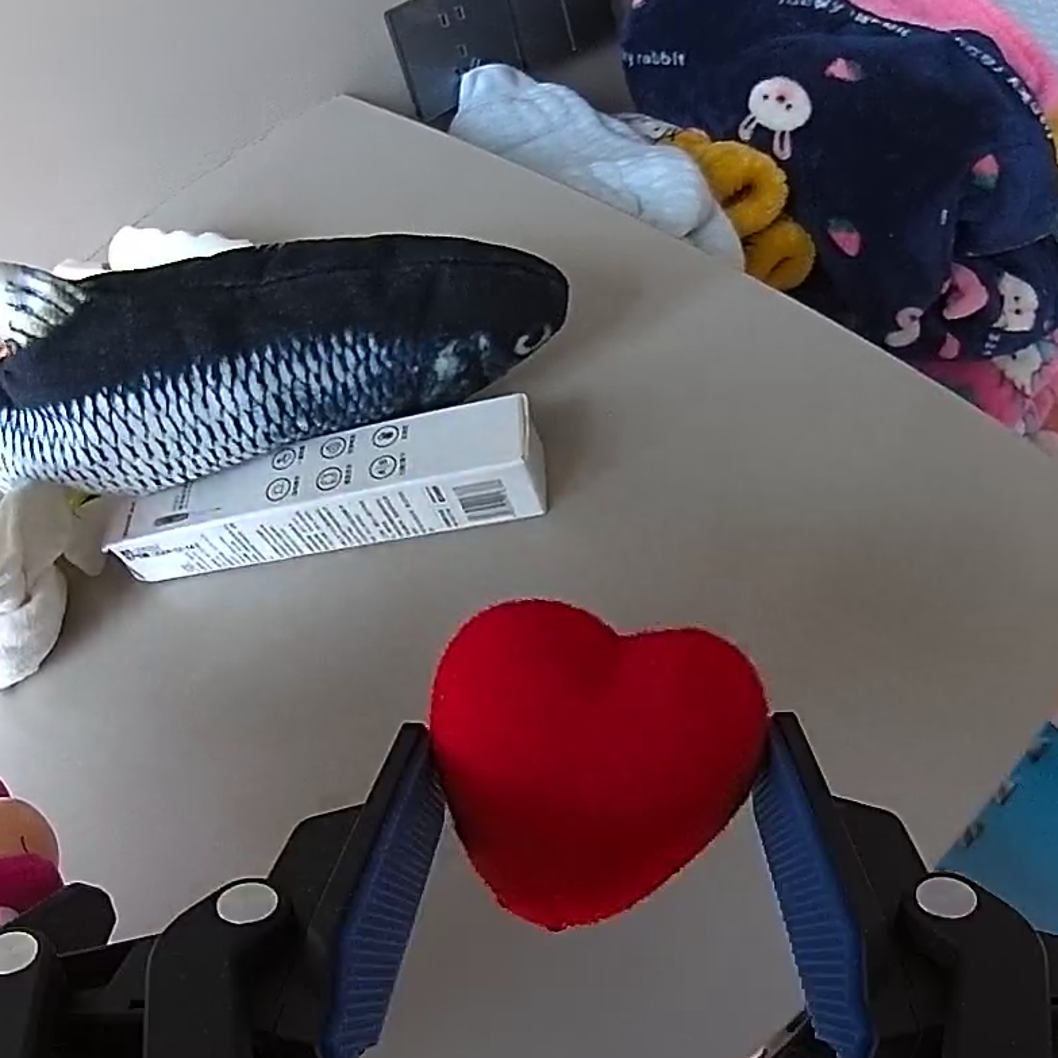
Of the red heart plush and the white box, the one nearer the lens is the red heart plush.
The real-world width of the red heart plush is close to 4 cm.
